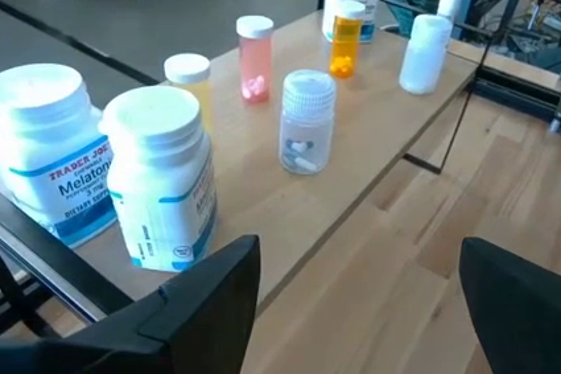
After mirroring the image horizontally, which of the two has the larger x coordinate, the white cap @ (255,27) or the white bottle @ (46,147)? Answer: The white bottle
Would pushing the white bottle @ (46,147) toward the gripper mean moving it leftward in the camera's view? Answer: No
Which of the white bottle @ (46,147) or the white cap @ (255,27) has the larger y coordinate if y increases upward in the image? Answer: The white cap
